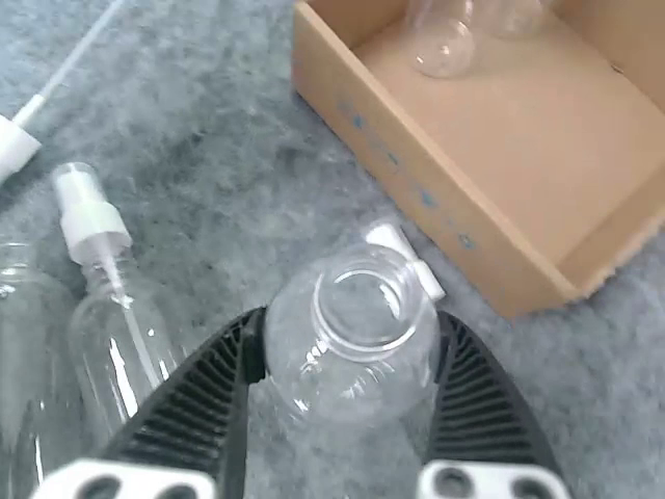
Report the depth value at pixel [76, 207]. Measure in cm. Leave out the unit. 18.5
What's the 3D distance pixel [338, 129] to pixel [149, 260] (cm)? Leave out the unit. 10.4
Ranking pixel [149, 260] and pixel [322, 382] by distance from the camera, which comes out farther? pixel [149, 260]
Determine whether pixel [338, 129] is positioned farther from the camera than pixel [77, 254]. Yes.
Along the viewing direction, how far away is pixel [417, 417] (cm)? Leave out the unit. 19.5
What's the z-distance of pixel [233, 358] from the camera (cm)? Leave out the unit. 11.0
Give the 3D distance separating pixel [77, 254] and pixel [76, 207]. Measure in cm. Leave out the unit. 1.9
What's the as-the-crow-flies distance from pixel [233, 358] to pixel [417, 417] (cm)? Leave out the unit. 11.1
